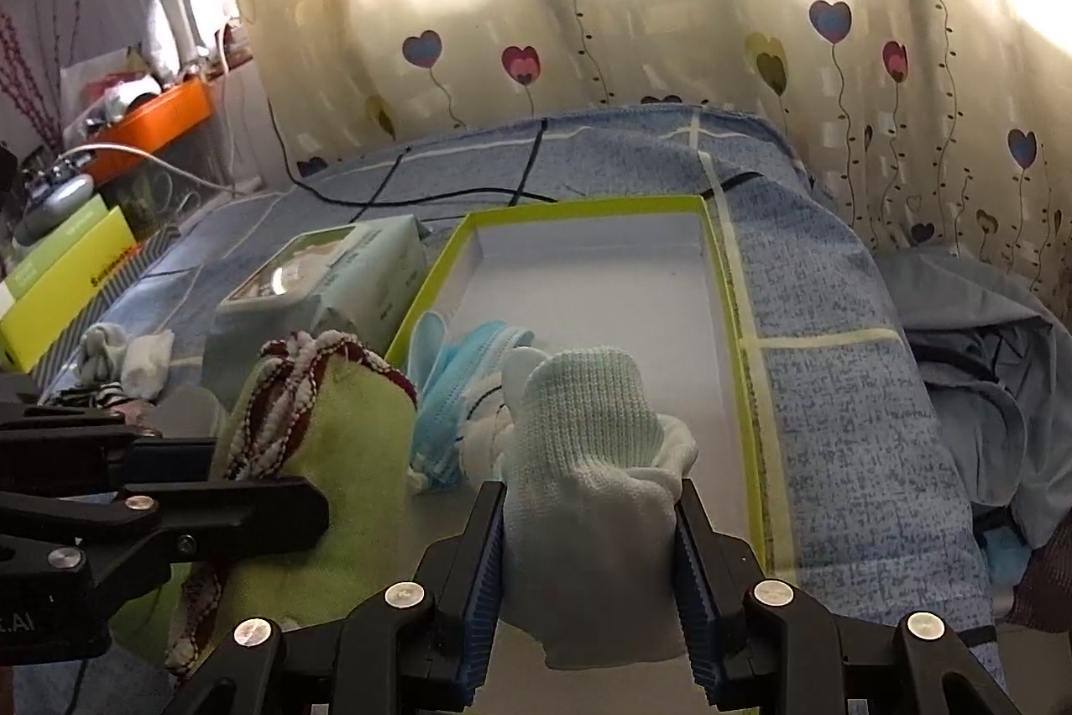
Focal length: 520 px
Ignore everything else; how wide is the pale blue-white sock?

Approximately 3.5 cm.

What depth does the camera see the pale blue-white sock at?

It's 10.7 cm away.

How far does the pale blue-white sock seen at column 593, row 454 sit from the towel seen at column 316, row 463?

roughly 7.1 cm

